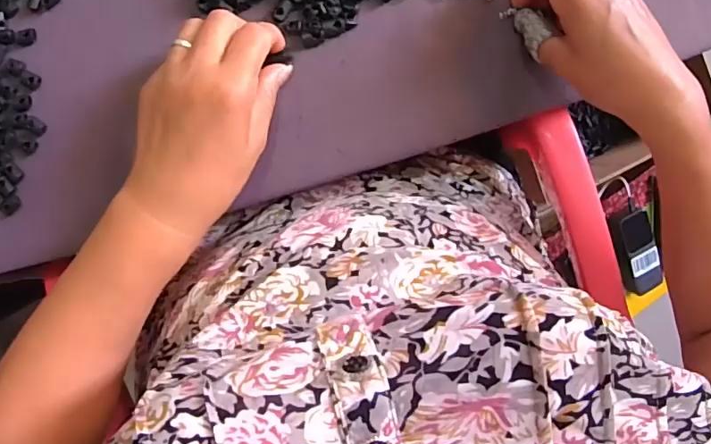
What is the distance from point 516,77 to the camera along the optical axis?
0.355 m

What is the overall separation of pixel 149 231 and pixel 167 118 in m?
0.063

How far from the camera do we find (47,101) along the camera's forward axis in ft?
1.095

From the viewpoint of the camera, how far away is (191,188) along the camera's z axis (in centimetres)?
28.6

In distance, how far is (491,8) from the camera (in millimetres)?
350

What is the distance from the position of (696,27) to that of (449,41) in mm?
220

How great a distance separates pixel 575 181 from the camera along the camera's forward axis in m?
0.393

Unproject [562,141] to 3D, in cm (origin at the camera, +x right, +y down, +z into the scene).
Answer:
(15.8, -5.6, 39.3)

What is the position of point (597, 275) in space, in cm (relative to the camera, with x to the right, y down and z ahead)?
(18.9, 4.7, 40.0)

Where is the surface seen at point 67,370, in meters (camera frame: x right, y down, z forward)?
(-0.156, 0.090, 0.269)

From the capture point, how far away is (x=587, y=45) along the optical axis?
0.927ft

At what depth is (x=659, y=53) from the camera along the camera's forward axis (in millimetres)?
277

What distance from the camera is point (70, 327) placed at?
0.275m

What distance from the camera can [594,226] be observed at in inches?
15.56
